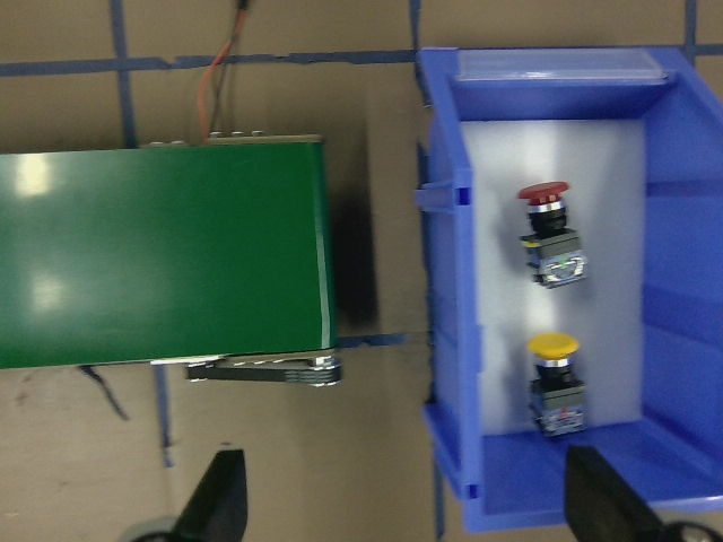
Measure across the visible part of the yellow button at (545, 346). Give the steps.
Actual size ~ 3.9 cm
Edges: (528, 346), (578, 346)
Size in the image = 578 - 528 = 50 px
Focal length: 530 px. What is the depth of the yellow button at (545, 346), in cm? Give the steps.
Distance from the camera = focal length * actual size / size in the image = 530 * 3.9 / 50 = 41.3 cm
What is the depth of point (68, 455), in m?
0.46
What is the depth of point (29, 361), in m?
0.37
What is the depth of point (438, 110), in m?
0.35
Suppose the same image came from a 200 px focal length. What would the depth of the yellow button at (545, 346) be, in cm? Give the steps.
Distance from the camera = focal length * actual size / size in the image = 200 * 3.9 / 50 = 15.6 cm
